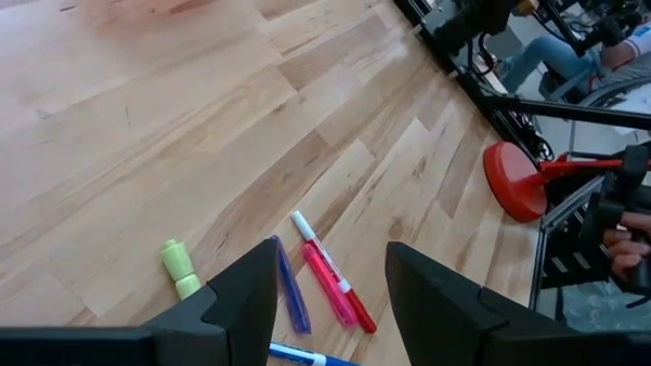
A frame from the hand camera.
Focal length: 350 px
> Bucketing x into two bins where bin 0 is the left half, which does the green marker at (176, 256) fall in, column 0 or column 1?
Column 0.
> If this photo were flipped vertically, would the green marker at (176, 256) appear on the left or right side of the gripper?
Left.
